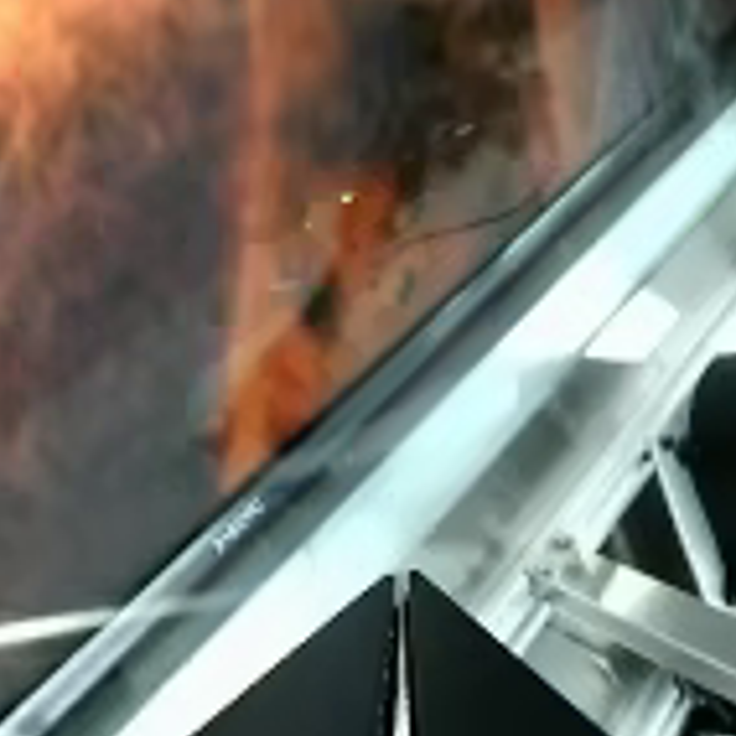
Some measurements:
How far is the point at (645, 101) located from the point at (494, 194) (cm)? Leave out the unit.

15.4

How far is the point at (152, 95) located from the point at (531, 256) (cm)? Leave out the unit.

23.3

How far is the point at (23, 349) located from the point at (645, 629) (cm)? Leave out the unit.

27.2

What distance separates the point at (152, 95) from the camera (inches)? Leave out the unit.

17.3

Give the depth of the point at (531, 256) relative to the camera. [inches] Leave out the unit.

24.0

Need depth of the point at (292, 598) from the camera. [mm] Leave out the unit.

483

